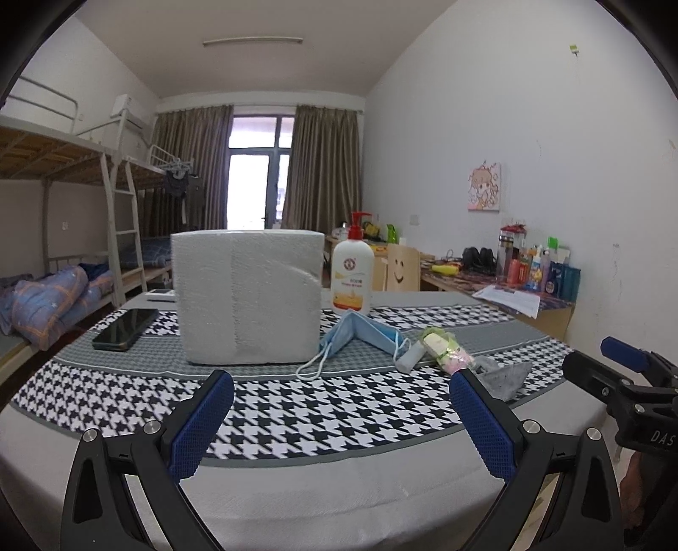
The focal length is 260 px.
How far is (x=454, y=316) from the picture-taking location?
21.31 inches

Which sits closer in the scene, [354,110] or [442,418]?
[442,418]

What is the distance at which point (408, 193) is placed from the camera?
7.652ft

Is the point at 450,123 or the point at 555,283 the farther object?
the point at 450,123

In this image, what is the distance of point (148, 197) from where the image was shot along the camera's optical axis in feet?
9.718

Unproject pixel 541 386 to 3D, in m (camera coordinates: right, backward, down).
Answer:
(0.276, -0.264, 0.126)

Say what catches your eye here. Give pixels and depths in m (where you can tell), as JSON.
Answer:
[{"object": "metal bunk bed", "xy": [64, 178]}, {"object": "blue plaid quilt", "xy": [47, 305]}, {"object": "white remote", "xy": [161, 295], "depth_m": 0.493}, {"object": "cluttered desk", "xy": [509, 280], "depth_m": 1.031}, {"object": "red nozzle", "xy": [355, 232]}, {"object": "houndstooth tablecloth", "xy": [297, 416], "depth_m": 0.228}]

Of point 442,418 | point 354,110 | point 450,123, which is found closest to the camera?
point 442,418

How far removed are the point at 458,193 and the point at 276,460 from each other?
1871 mm

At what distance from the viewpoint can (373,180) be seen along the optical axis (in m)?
3.189

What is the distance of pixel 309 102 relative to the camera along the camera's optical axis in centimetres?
320.2

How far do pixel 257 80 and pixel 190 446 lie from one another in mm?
4316

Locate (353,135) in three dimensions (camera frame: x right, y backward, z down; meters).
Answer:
(0.196, -3.452, -2.431)

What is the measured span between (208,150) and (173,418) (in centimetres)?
410.0

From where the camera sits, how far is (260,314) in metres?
0.290

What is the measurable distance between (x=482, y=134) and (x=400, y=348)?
165.2 cm

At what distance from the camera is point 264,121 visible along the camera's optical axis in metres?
3.263

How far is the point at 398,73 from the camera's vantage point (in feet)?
7.181
